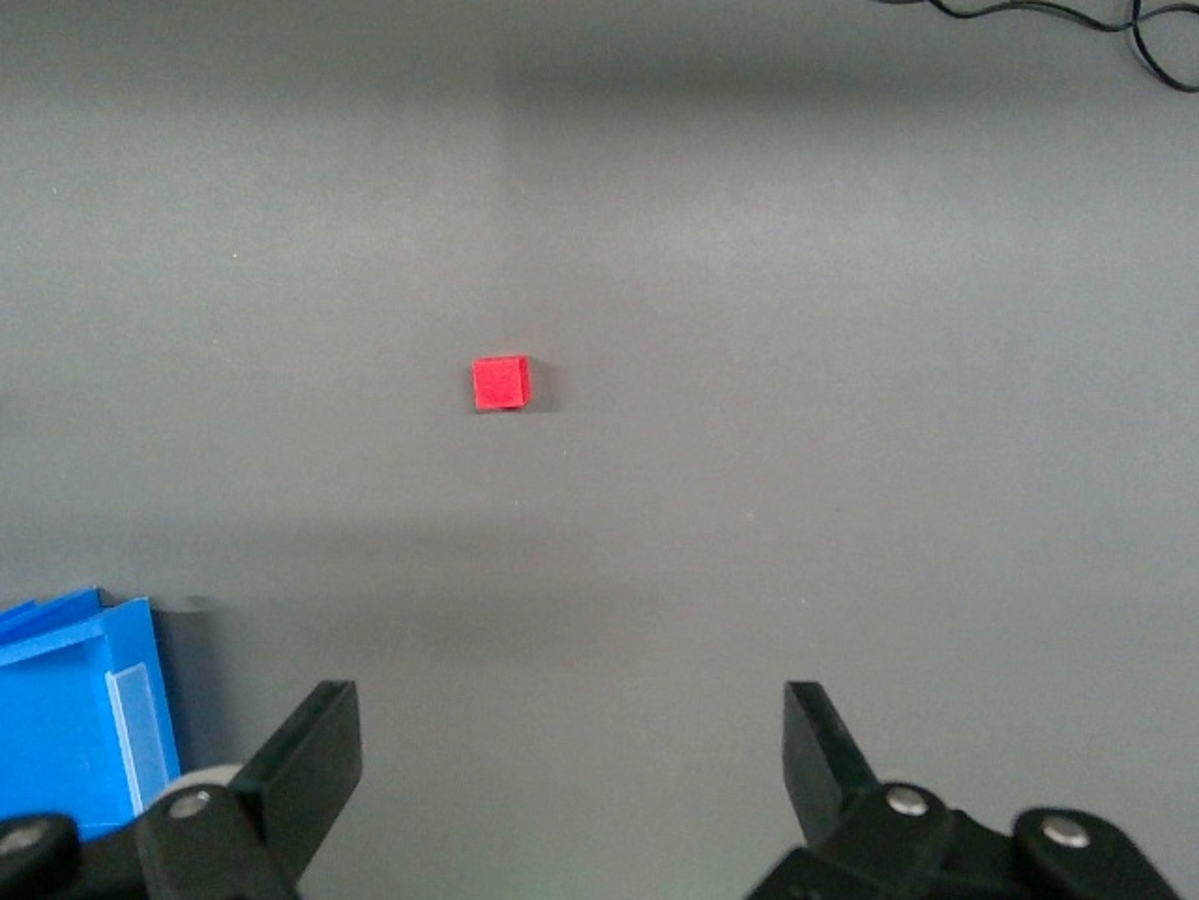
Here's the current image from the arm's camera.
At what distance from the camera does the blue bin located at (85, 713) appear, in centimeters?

I'd estimate 63.3 centimeters.

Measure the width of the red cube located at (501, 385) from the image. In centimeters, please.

Best guess: 4.6 centimeters.

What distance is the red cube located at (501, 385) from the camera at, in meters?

That's 0.561 meters.

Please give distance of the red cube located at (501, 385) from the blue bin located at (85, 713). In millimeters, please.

Roughly 477 millimeters.

